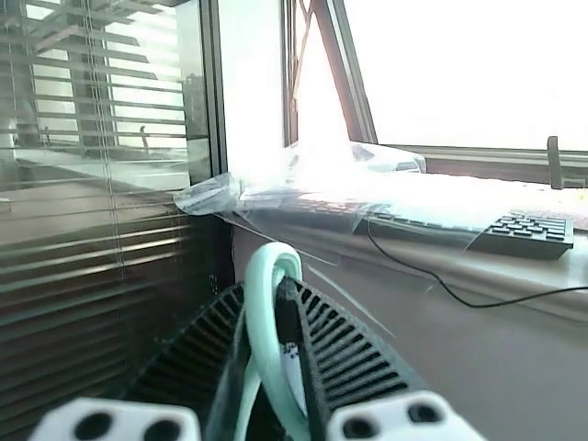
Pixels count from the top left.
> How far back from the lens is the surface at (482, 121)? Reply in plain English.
Along the camera's viewing axis, the surface at (482, 121) is 0.842 m out.
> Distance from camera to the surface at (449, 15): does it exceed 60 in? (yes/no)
no
